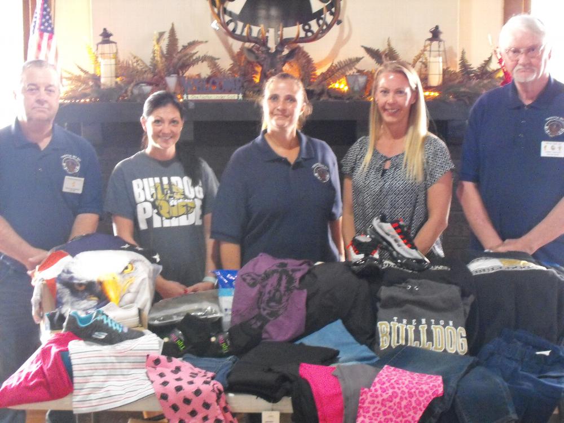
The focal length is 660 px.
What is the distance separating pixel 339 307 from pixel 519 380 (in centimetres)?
62

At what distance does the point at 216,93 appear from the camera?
167 inches

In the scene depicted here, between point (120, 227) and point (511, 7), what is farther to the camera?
point (511, 7)

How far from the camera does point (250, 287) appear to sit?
91.0 inches

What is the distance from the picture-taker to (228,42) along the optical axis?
178 inches

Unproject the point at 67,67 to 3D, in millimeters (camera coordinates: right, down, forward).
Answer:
(-1489, -999, 4566)

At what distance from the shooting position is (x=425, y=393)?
193 cm

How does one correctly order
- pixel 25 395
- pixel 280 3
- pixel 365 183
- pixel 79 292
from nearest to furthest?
pixel 25 395, pixel 79 292, pixel 365 183, pixel 280 3

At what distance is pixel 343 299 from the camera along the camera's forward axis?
7.51 ft

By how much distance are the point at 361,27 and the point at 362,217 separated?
2.24 metres

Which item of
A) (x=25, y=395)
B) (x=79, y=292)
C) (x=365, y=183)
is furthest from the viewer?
(x=365, y=183)

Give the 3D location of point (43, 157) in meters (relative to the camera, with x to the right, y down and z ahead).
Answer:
(-1.06, -0.24, 2.91)

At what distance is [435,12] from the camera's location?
4.56 metres

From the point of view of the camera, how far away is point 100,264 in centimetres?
239

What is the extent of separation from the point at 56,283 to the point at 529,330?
1.67 metres

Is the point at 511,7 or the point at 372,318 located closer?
the point at 372,318

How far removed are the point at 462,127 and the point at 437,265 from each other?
2.29 m

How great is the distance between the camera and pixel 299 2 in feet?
14.3

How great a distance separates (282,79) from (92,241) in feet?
3.45

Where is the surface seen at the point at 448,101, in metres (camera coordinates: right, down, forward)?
(1.07, -0.71, 4.24)

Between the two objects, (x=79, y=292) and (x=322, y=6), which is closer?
(x=79, y=292)

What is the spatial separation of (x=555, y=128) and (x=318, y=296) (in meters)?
1.28

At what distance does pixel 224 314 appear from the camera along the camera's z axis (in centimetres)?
233
